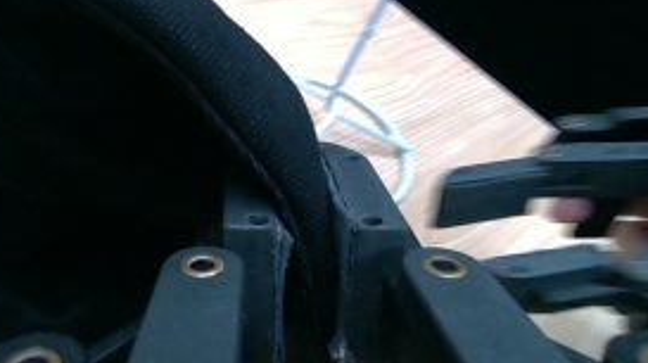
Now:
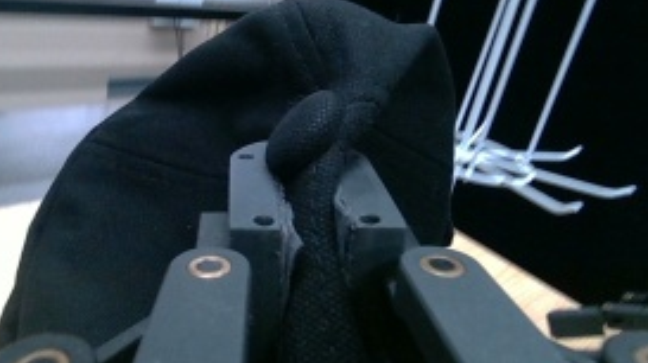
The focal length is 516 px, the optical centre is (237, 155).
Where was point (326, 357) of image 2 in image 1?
moved
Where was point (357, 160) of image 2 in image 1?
moved
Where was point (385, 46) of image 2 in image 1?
moved
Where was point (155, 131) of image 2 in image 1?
moved
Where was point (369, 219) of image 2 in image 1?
on the gripper
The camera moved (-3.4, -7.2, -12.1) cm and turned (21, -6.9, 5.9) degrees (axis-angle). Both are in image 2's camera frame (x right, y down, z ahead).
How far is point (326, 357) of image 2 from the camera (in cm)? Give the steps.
Match in image 1: it moved, so can't triangulate
Depth by eye ≈ 8.4 cm
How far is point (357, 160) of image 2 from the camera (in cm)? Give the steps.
Match in image 1: it moved, so can't triangulate
Depth by eye ≈ 11.6 cm
